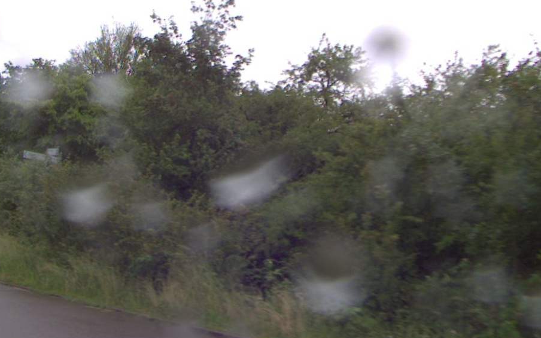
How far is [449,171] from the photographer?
310 inches

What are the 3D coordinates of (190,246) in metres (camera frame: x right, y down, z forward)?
(-1.24, 1.14, 8.90)

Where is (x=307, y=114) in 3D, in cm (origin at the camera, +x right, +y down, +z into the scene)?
(103, -147, 1714)

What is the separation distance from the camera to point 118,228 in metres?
9.59

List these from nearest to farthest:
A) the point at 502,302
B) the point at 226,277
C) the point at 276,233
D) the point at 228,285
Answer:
1. the point at 502,302
2. the point at 228,285
3. the point at 226,277
4. the point at 276,233

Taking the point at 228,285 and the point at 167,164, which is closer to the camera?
the point at 228,285

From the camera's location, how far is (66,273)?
9.23m

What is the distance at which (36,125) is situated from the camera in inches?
1075

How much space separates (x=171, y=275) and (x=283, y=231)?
2.24 metres

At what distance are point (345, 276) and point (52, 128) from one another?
20106mm

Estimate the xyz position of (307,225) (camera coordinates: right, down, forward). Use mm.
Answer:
(632, 974, 10447)

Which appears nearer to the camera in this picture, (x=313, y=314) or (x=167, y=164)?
(x=313, y=314)

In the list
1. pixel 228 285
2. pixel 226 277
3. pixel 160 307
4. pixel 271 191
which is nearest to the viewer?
pixel 160 307

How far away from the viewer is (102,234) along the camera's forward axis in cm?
956

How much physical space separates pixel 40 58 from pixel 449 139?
2230 cm

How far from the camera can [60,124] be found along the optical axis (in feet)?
82.2

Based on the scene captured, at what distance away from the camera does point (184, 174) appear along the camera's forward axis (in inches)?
450

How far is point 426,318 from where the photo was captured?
717 centimetres

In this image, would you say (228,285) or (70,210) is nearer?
(228,285)

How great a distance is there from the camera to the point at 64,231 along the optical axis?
9909 millimetres

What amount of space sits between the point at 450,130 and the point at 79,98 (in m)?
22.6

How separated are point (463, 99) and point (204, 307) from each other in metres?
4.55

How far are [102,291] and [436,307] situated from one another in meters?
4.71
